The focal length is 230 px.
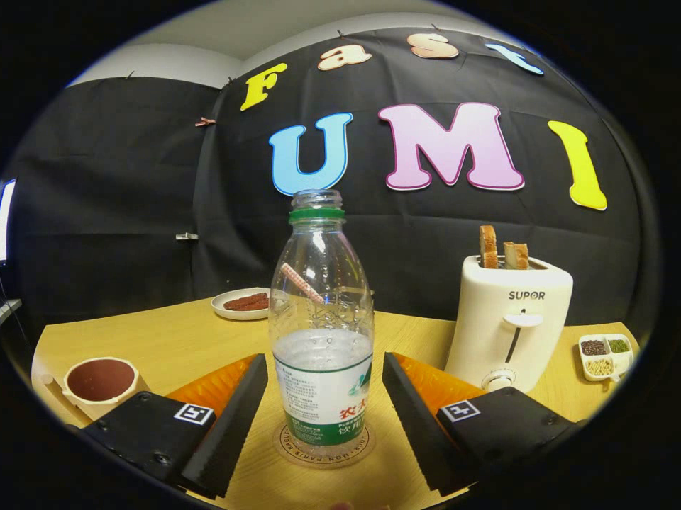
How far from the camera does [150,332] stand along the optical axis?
377 millimetres

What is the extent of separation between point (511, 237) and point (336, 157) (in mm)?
520

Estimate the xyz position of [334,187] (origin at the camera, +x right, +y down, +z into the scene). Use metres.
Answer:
(-0.015, -0.220, 0.633)

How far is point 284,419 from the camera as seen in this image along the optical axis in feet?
0.545

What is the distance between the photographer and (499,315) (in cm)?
16.1

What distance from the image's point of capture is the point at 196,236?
985 mm

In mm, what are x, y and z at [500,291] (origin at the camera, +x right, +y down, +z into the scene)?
(139, 34, 164)

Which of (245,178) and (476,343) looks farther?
(245,178)

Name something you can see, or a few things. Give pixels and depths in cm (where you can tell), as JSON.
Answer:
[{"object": "bottle", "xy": [321, 333], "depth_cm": 10.8}, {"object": "coaster", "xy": [327, 459]}, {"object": "cup", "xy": [101, 382]}, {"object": "bench", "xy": [178, 340], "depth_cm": 36.1}]

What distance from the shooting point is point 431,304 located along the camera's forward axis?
0.523 meters

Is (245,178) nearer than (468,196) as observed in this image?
No

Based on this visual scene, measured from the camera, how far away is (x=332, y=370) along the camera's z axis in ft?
0.343

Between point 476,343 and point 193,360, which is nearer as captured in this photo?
point 476,343

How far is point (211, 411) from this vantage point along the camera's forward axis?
6.0 cm

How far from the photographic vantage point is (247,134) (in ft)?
2.662

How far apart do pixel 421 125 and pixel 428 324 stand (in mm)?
537

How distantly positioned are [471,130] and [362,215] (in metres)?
0.398

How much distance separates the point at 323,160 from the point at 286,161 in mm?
156
